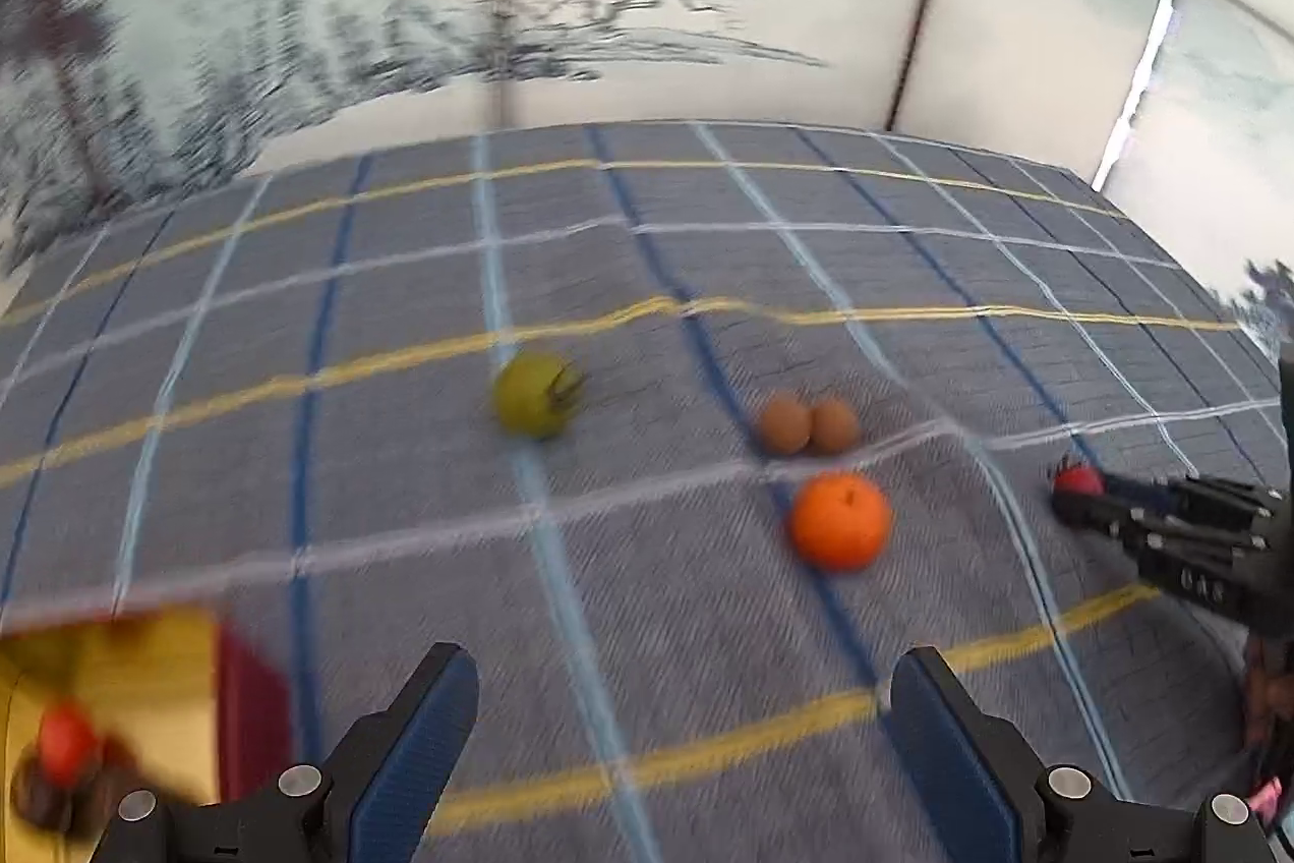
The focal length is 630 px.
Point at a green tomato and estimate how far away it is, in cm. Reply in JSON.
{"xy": [535, 388], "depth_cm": 25.3}
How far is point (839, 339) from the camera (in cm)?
34.3
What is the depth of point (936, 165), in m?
0.57
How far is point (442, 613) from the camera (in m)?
0.22
